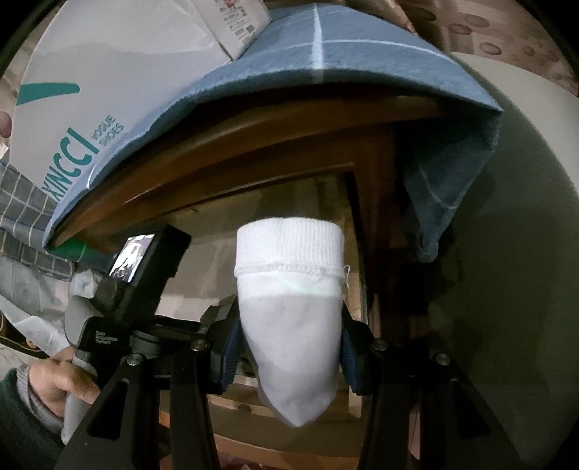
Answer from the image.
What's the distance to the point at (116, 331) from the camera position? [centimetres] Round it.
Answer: The point at (116, 331) sits about 11 centimetres away.
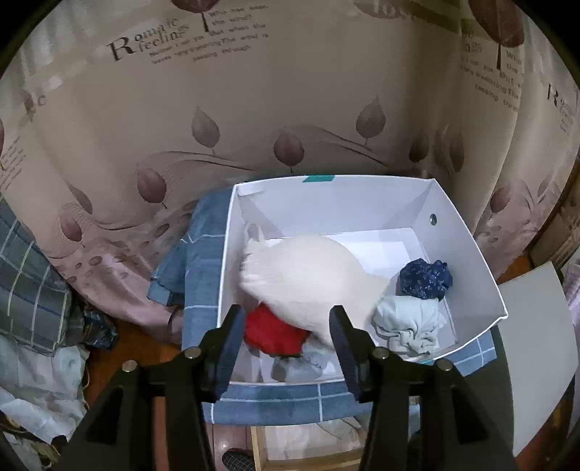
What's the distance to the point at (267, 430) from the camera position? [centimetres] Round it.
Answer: The point at (267, 430) sits about 35 centimetres away.
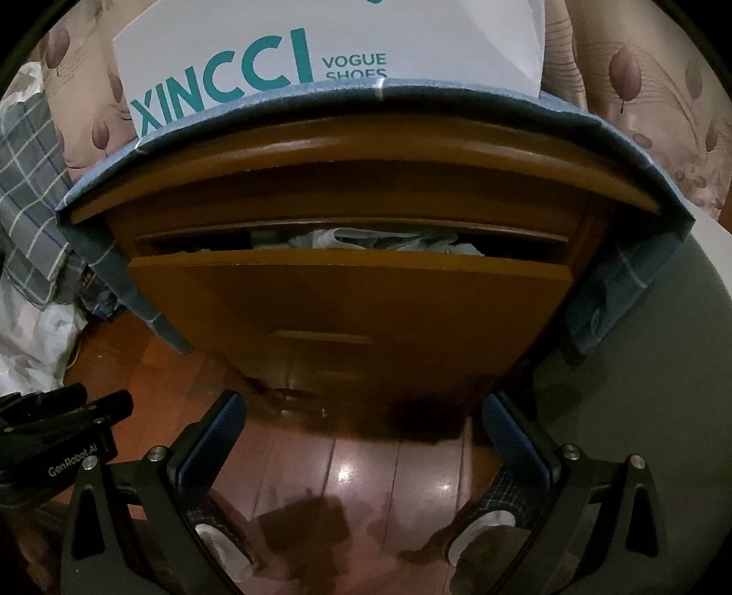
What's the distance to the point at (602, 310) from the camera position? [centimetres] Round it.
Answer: The point at (602, 310) sits about 16 centimetres away.
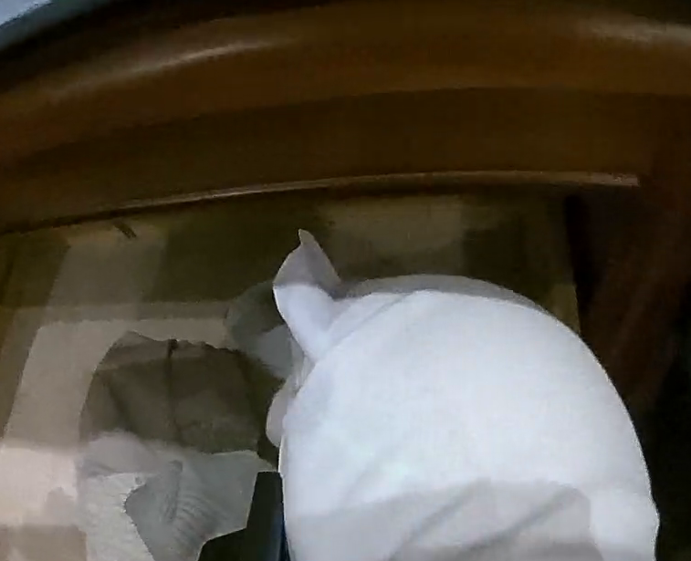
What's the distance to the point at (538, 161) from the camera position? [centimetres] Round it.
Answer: The point at (538, 161) sits about 14 centimetres away.
